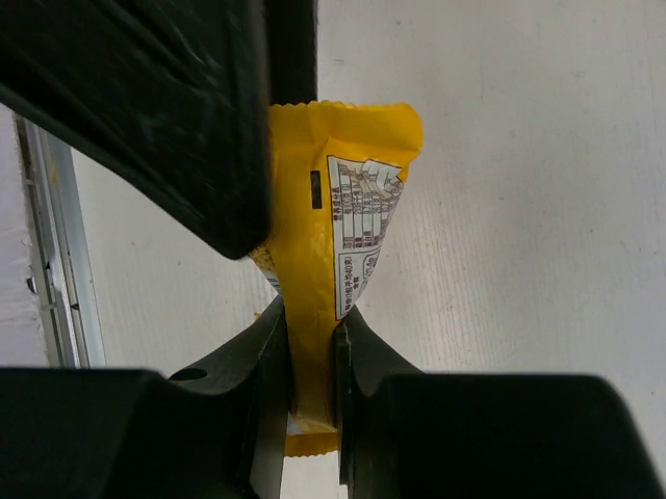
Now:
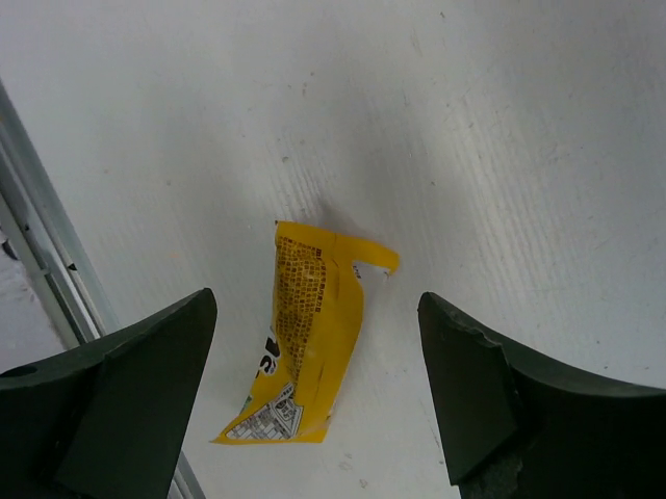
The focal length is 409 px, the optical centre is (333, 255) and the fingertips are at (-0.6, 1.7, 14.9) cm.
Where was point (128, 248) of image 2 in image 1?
[130, 303]
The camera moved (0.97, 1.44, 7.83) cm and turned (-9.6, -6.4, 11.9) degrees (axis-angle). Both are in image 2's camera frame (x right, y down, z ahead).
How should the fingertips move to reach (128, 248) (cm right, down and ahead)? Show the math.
Same point in image 1: (130, 303)
Lens distortion: small
Without the rotation = (130, 303) rotated by (9.6, 6.4, -11.9) degrees = (192, 268)
Shift in x = 192 - 128 = 64 px
Pixels from centre = 192 - 333 = -141 px
Depth = (focal length · move right - pixels from centre · move ahead) / shift = (409 · 0.97 - (-141) · 7.83) / 64 = (396.73 - (-1104.03)) / 64 = 1500.76 / 64 = 23.4 cm
Right of the camera = (x - centre x) · depth / focal length = (128 - 333) · 23.4 / 409 = -11.7 cm
Down from the camera = (y - centre y) · depth / focal length = (248 - 255) · 23.4 / 409 = -0.4 cm
From the fingertips = (right, down, depth) - fingertips = (-11.7, -0.4, 23.4) - (-0.6, 1.7, 14.9) = (-11.1, -2.1, 8.5) cm
Between the fingers? no
